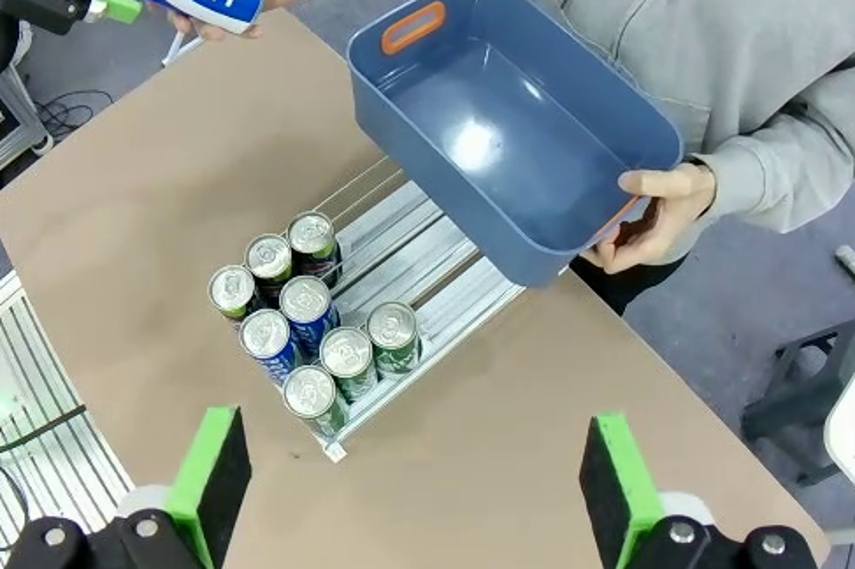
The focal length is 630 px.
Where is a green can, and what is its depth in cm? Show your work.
Position in the image: (394, 329)
Edges: (372, 344), (418, 333)
Size in the image = √((418 - 372)² + (344 - 333)²) = 47 px
Physical size ≈ 4.7 cm
Depth = focal length × physical size / size in the image = 630 × 4.7 / 47 = 63.0 cm
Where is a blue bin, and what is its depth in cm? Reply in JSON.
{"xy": [480, 93], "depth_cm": 66.4}
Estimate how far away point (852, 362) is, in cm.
117.6
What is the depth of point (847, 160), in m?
0.543
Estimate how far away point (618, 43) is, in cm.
61.1
